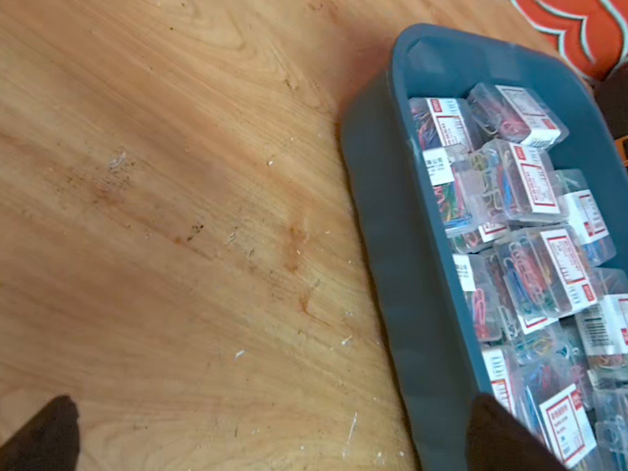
Is the tray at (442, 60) to the gripper's left or to its right?

right

Along the approach axis only, how far from the fingertips to the tray? I need it in cm. Digits only.

23.2

How far do you have to raise or lower the gripper, in its own frame, to point straight at the tray? I need it in cm. Digits only. Positive means up.

2.4

